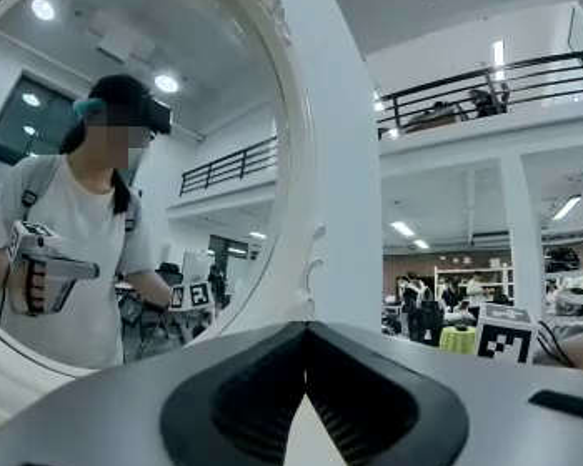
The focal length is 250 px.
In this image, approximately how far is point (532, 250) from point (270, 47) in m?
2.946

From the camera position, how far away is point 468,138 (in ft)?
7.838

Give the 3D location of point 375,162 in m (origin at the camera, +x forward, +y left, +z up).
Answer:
(0.961, -0.344, 0.284)

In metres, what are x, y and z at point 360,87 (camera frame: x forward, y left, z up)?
(0.897, -0.283, 0.593)

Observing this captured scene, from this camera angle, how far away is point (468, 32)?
288.0cm

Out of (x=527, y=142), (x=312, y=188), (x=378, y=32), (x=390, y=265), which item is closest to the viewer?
(x=312, y=188)

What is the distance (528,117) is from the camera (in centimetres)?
192.9

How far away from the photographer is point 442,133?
256.1 centimetres

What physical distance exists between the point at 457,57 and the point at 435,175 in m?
2.688

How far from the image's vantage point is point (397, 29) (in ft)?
10.342

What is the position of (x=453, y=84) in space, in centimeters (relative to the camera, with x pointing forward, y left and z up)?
(293.6, -245.5, 218.2)

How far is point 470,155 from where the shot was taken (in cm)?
238.7

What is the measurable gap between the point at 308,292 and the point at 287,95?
1.177ft

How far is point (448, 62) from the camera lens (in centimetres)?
345.5

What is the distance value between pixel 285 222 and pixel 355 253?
1.065 ft

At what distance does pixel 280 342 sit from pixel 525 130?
339.2 cm

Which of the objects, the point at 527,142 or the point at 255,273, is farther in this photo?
the point at 527,142

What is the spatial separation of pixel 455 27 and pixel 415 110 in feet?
6.095

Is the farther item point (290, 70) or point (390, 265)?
point (390, 265)

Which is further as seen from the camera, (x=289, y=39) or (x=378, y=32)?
(x=378, y=32)

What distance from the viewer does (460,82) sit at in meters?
2.877

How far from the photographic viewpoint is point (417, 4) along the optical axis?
2.686 metres

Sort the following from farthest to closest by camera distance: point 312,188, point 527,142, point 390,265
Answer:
point 390,265 > point 527,142 > point 312,188
